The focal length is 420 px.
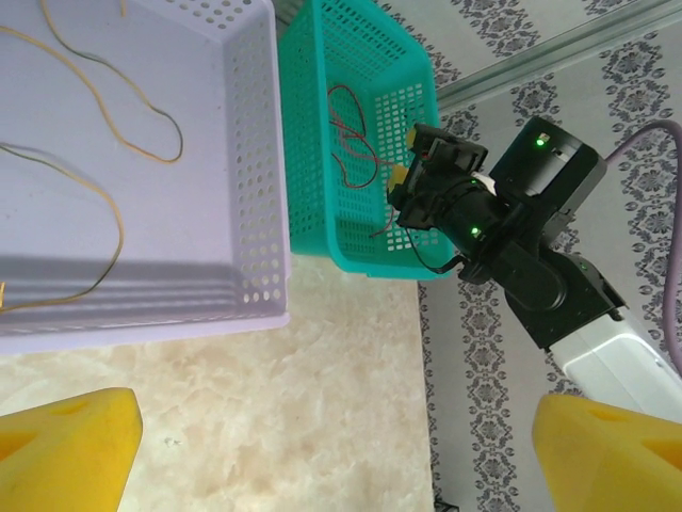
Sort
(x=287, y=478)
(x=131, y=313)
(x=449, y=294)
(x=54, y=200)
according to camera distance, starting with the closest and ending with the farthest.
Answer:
(x=54, y=200) < (x=131, y=313) < (x=287, y=478) < (x=449, y=294)

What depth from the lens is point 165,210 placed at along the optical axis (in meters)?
0.395

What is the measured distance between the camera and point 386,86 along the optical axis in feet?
2.184

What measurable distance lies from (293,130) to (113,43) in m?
0.195

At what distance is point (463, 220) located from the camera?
1.187 ft

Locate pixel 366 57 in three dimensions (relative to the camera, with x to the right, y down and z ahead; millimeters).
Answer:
(47, -296, 611)

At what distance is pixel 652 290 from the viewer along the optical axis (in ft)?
1.846

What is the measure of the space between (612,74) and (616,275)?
30.1cm

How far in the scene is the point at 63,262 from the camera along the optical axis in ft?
1.067

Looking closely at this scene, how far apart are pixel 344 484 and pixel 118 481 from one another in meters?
0.495

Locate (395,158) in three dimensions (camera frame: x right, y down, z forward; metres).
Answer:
(0.096, -0.157, 0.651)

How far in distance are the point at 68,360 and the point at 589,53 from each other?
0.782 m

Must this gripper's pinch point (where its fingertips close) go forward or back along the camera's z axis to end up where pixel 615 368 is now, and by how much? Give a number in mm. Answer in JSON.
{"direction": "forward", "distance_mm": 186}

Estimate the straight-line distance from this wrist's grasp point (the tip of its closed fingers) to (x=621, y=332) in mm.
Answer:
266

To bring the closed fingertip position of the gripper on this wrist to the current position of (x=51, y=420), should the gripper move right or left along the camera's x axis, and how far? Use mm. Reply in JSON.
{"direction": "left", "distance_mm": 52}

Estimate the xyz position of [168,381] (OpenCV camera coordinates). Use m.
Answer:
(-0.149, 0.110, 0.376)

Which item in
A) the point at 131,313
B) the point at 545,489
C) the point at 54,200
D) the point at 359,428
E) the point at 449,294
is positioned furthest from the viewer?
the point at 449,294

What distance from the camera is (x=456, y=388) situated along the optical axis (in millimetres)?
732

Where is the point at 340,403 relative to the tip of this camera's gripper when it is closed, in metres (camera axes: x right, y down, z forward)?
(0.008, 0.150, 0.443)

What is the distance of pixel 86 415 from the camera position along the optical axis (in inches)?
3.04

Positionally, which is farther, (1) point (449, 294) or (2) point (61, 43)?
(1) point (449, 294)

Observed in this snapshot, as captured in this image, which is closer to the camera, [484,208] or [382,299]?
[484,208]

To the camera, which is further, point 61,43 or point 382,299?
point 382,299

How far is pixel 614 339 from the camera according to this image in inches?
10.98

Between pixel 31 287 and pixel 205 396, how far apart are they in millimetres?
176

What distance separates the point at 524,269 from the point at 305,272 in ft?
0.912

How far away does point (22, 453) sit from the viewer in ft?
0.213
